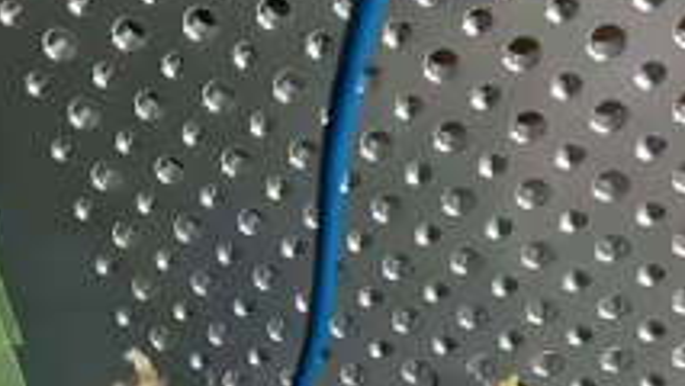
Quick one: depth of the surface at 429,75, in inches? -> 10.1in.
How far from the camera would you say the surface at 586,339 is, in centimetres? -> 29.2cm.
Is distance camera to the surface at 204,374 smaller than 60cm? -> Yes.
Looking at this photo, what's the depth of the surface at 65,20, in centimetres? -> 25.9cm.
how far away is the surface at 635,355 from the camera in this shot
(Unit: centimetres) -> 29.2cm.
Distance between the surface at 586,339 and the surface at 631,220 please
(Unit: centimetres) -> 4.3cm.
